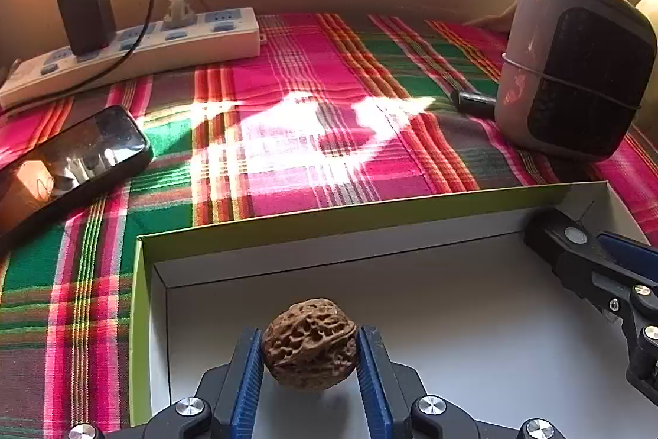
**Question:** In the camera view, does sliding the brown walnut away from the charger mean moving it right or left?
**Answer:** right

**Question:** If this photo were flipped upside down, would the charger appear below the brown walnut?
**Answer:** yes

**Question:** If depth is the z coordinate along the optical axis, pointing away from the lens, is the depth of the black phone higher than that of the brown walnut?
**Answer:** yes

**Question:** If this photo were mirrored left to right, would the charger end up on the right half?
**Answer:** yes

**Question:** Which side of the black phone, left or right as the camera sees it, would you poke so that it slides farther from the brown walnut?
**Answer:** right

**Question:** First claim: the black phone is closer to the camera than the brown walnut. Second claim: the brown walnut is closer to the camera than the black phone. Which should be accepted, the first claim or the second claim?
**Answer:** the second claim

